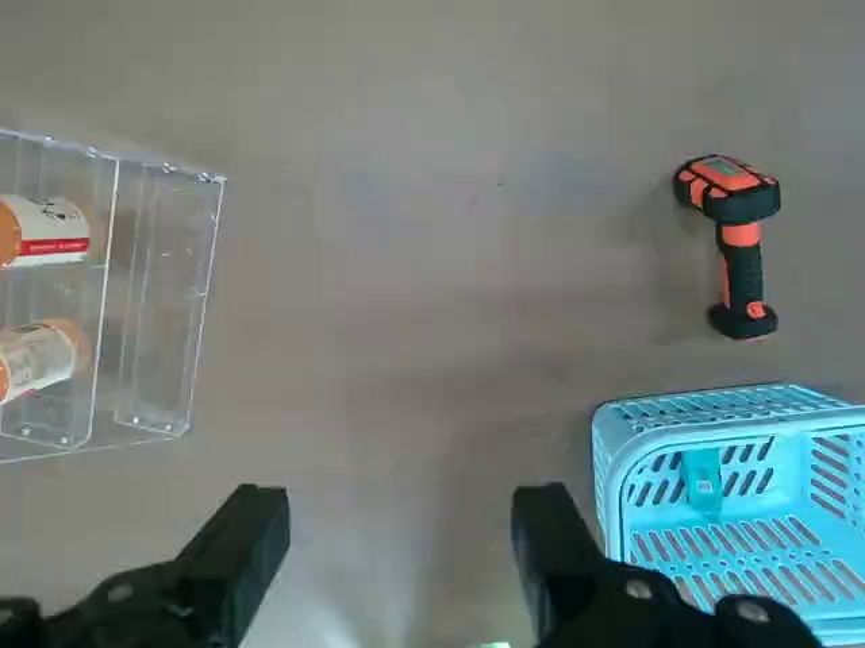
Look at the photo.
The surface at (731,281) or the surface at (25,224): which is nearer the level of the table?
surface at (731,281)
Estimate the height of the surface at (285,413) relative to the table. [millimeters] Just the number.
0
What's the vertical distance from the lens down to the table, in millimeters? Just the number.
601
